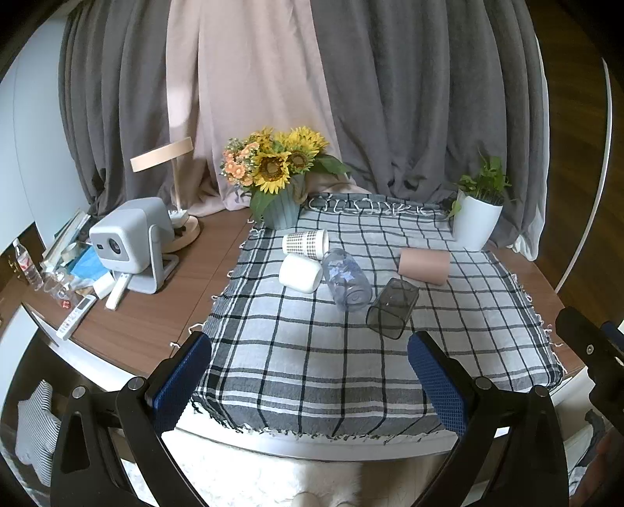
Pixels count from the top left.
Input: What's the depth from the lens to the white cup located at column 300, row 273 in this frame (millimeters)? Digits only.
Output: 438
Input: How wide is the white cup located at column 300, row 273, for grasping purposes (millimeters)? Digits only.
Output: 78
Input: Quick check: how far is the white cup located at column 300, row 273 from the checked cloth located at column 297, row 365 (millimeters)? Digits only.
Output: 166
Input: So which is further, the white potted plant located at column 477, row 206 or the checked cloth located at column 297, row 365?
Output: white potted plant
